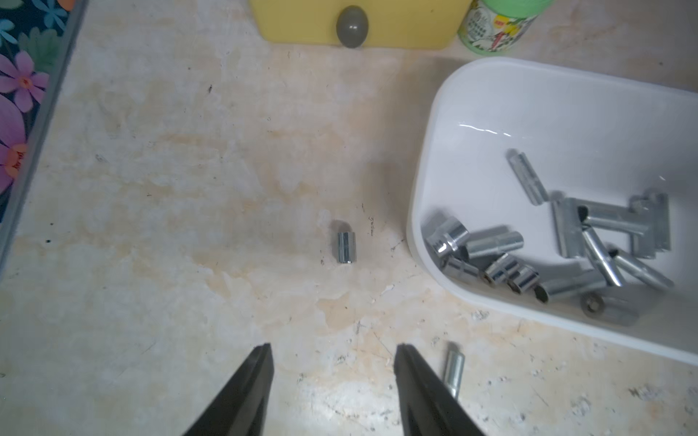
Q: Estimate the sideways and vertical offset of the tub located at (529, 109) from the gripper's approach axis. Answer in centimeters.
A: right 16 and up 7
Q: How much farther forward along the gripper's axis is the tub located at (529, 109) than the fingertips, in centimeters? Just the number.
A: 16
